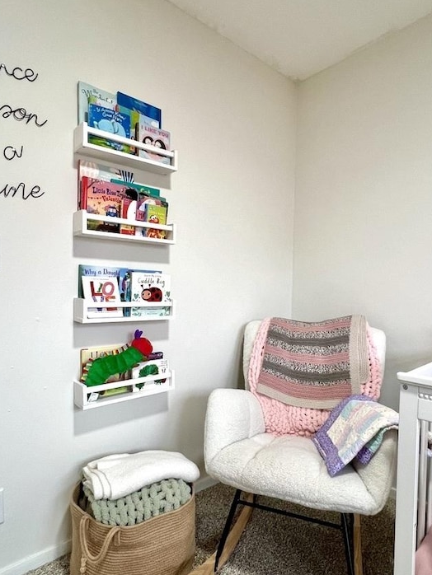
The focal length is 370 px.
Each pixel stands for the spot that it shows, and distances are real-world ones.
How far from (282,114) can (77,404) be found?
73.7 inches

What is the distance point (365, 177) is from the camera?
192 centimetres

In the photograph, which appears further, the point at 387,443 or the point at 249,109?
the point at 249,109

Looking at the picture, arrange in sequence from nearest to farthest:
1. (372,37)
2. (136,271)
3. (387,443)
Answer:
(387,443) < (136,271) < (372,37)

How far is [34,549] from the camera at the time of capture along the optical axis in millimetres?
1324

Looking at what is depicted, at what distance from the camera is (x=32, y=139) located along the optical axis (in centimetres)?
132

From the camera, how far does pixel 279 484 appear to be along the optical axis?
1.15 m

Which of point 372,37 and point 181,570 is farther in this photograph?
point 372,37

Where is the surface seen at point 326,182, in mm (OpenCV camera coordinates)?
(618, -583, 2088)

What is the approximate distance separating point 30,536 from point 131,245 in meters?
1.15

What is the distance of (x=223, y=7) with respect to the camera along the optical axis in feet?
5.59

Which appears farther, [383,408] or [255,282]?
[255,282]

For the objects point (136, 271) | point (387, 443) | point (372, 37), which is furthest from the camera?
point (372, 37)

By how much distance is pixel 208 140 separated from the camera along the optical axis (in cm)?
183

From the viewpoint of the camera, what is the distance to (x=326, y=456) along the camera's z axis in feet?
4.09

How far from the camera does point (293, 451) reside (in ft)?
4.40

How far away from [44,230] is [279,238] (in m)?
1.30

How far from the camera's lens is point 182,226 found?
5.68 ft

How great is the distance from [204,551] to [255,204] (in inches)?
63.9

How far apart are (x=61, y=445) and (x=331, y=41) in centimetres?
222

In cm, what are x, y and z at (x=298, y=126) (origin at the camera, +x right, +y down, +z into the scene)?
(49, -96, 226)

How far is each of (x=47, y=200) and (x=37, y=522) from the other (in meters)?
1.17

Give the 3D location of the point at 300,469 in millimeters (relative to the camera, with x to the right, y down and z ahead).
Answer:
(277, 595, 1190)
